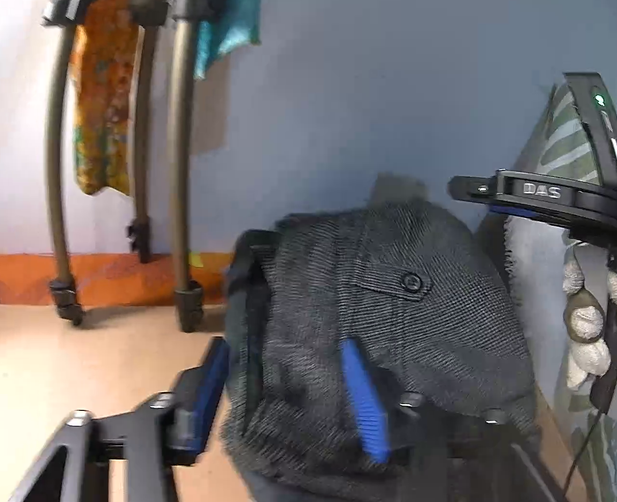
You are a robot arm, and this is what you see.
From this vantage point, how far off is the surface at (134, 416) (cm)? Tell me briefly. 5.8 centimetres.
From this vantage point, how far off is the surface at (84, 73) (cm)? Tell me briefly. 12.9 centimetres.
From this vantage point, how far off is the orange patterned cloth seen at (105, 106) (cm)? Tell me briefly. 16.9 centimetres.
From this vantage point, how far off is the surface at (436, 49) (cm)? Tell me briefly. 26.4 centimetres.
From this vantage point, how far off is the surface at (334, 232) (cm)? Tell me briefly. 23.9 centimetres.
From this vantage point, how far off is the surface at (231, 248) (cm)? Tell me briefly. 35.4 centimetres.
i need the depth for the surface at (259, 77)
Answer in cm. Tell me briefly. Roughly 24.2 centimetres from the viewpoint.
